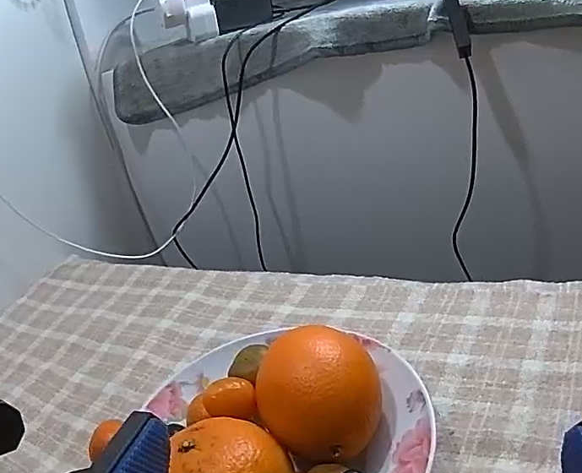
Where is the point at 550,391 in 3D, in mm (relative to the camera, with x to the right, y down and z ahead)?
(149, 89, 264)

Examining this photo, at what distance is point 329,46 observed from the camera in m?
0.47

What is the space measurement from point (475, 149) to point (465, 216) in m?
0.08

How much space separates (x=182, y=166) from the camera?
672mm

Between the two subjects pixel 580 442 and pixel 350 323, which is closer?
pixel 580 442

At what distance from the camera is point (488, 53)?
1.377 feet

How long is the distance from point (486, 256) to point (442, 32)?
9.53 inches

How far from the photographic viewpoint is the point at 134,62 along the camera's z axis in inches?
24.08

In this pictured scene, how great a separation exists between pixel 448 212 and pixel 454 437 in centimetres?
30.8

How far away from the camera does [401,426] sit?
0.818 ft

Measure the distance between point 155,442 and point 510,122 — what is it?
436mm

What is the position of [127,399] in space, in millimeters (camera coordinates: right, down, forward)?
(-125, 119, 364)

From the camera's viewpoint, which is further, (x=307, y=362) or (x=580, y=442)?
(x=307, y=362)

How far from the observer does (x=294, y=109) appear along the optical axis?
55.0 centimetres

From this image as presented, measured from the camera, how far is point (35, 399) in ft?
1.29

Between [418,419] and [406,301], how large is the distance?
0.466ft

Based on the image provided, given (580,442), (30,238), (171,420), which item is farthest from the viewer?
(30,238)

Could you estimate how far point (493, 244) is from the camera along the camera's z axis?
0.52 meters

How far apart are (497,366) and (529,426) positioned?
2.09 inches

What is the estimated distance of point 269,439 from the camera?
23.3cm

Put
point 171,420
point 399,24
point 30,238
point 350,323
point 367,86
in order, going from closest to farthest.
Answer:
point 171,420
point 350,323
point 399,24
point 367,86
point 30,238

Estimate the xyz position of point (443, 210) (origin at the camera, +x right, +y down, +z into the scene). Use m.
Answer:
(0.158, -0.028, 0.526)

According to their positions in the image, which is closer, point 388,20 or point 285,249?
point 388,20
